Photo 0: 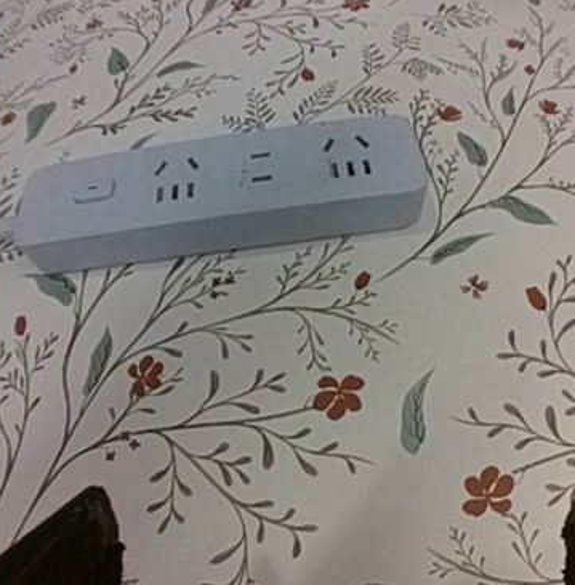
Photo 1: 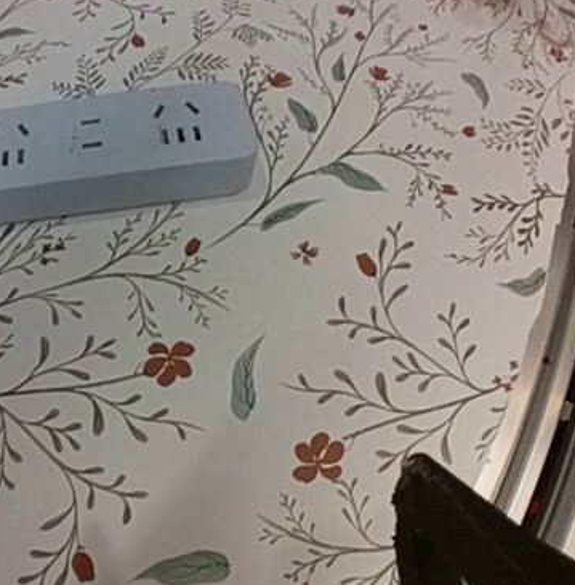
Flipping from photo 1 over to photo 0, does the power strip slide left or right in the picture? right
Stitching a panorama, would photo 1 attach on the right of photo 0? yes
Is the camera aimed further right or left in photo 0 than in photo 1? left
